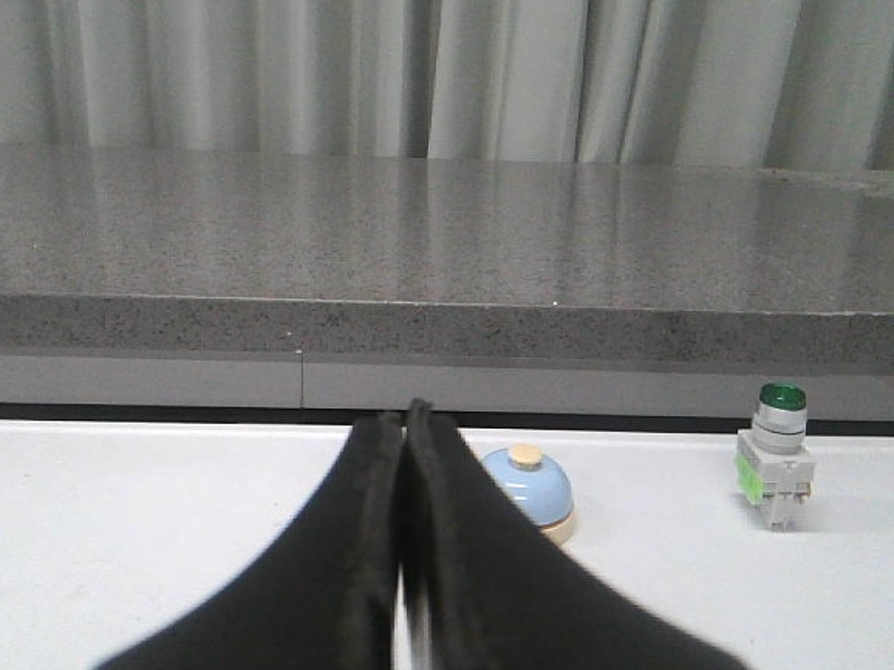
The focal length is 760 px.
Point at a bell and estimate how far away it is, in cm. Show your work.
Pixel: (528, 489)
Edge pixels: (503, 448), (573, 522)
Span in pixels = √((573 - 503)² + (522 - 448)²) = 102 px
Actual span ≈ 5.6 cm
Depth = focal length · actual span / span in pixels = 760 · 5.6 / 102 = 41.7 cm
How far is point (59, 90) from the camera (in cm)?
110.9
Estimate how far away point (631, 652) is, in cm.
6.1
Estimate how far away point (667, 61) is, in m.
1.09
